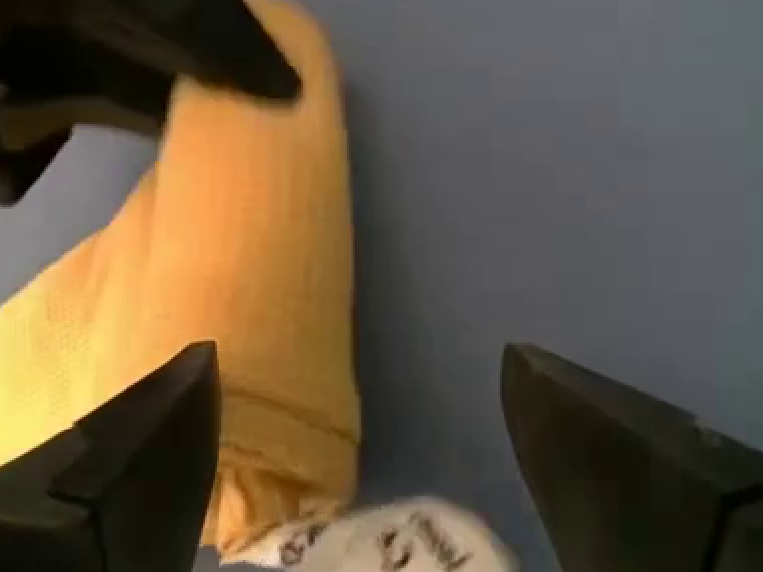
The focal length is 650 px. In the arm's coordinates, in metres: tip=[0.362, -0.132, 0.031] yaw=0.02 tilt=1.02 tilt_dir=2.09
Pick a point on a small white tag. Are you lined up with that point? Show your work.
Small white tag: at (407, 563)
Spot straight below the gripper: (482, 439)
Gap right in the picture ≈ -0.022 m
Gap up in the picture ≈ -0.024 m
Picture right, in the arm's axes = (cos(yaw), sin(yaw)) = (cos(0.02), sin(0.02)) = (1.000, 0.020)
Picture up, in the arm's axes = (-sin(yaw), cos(yaw)) = (-0.020, 1.000)
Move = gap right * picture right + gap up * picture up = -0.022 * (1.000, 0.020) + (-0.024) * (-0.020, 1.000) = (-0.022, -0.024) m
New position = tip + move = (0.362, -0.132) + (-0.022, -0.024) = (0.340, -0.156) m
Distance to move = sqrt((-0.022)^2 + (-0.024)^2) = 0.033 m
Lined up (within 0.02 m)? 0.033 >= 0.02, so no
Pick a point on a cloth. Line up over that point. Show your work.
Cloth: at (216, 264)
Spot straight below the gripper: (482, 439)
Gap right in the picture ≈ -0.037 m
Gap up in the picture ≈ 0.036 m
Picture right, in the arm's axes = (cos(yaw), sin(yaw)) = (cos(0.02), sin(0.02)) = (1.000, 0.020)
Picture up, in the arm's axes = (-sin(yaw), cos(yaw)) = (-0.020, 1.000)
Move = gap right * picture right + gap up * picture up = -0.037 * (1.000, 0.020) + 0.036 * (-0.020, 1.000) = (-0.038, 0.035) m
New position = tip + move = (0.362, -0.132) + (-0.038, 0.035) = (0.324, -0.097) m
Distance to move = sqrt((-0.038)^2 + 0.035^2) = 0.052 m
Already lined up (within 0.02 m)? 0.052 >= 0.02, so no
